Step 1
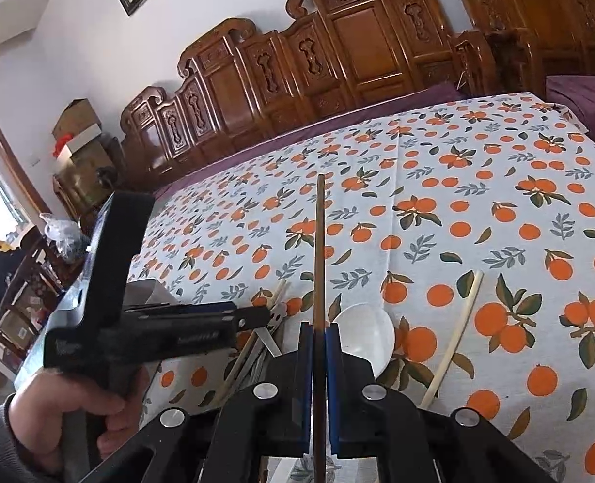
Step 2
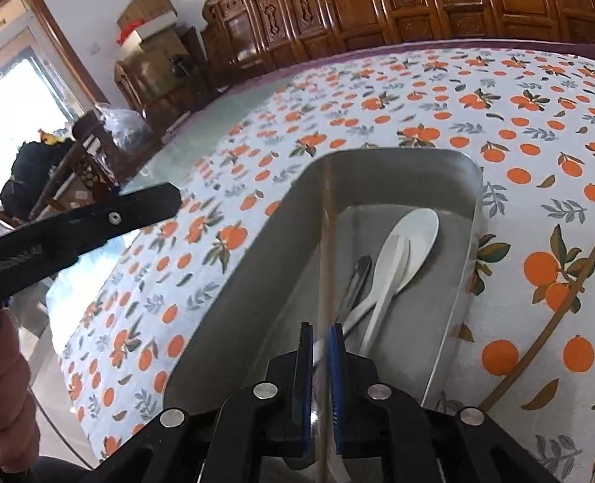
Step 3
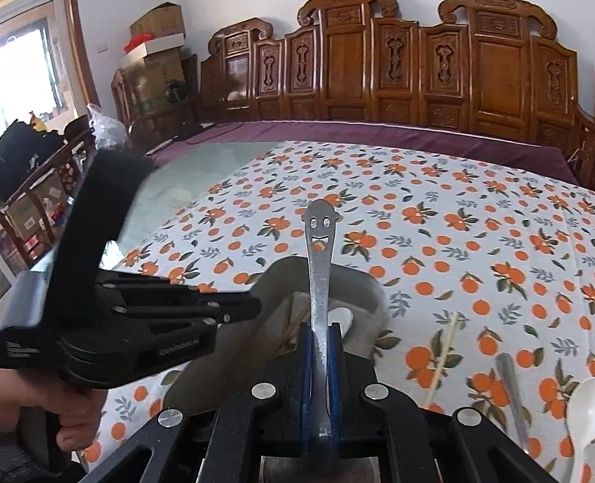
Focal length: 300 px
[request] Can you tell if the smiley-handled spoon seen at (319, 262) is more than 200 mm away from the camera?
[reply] no
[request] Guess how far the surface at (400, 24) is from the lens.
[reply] 1009 mm
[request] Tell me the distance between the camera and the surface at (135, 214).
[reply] 640 mm
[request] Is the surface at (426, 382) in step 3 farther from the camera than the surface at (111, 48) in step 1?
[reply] no
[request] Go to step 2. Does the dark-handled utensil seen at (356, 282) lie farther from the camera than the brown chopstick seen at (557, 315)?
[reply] yes
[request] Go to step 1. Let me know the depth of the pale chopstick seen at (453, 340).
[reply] 171 mm
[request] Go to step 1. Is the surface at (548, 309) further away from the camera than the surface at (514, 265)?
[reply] no
